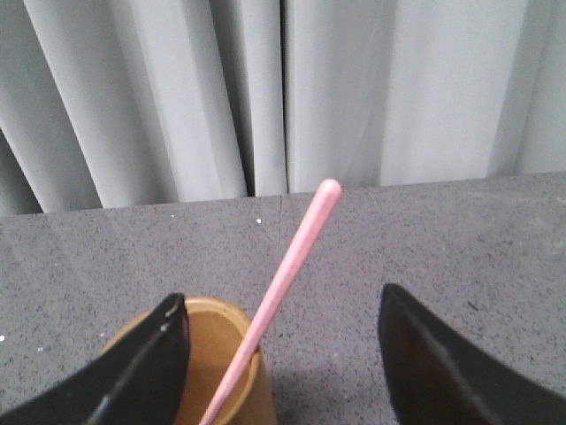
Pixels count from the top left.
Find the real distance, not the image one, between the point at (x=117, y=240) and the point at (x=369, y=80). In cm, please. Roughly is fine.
About 34 cm.

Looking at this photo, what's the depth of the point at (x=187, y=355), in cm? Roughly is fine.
About 11 cm.

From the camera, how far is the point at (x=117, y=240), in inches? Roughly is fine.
About 20 in.

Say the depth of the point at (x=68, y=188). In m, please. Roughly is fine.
About 0.58 m.

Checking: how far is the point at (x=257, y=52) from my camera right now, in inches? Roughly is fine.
About 17 in.

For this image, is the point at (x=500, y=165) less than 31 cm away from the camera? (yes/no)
No.

